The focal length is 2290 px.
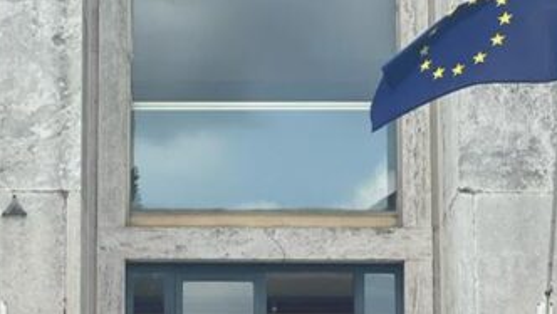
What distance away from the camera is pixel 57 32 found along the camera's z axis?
17456mm

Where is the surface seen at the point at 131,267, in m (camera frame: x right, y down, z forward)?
(-1.18, 0.89, 18.31)

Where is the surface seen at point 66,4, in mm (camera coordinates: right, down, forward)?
(-1626, -1171, 17493)

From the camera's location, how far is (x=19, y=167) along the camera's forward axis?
17195mm

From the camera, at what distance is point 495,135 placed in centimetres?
1733

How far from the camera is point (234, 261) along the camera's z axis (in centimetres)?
1827

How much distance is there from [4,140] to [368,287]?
325cm

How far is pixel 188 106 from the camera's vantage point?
18.6 m

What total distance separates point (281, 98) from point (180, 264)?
160 cm

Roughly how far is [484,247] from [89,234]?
313 centimetres

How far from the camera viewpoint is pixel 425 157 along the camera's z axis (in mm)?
18418

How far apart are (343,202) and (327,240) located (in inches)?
17.3

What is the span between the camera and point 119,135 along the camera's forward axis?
18434 mm

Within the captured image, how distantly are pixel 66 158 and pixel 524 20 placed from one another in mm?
3593

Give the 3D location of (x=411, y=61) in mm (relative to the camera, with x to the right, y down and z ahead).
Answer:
(932, -669, 16069)

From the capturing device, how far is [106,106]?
18448 mm

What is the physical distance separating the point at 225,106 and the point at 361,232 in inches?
60.8

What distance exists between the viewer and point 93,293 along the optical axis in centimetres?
1800
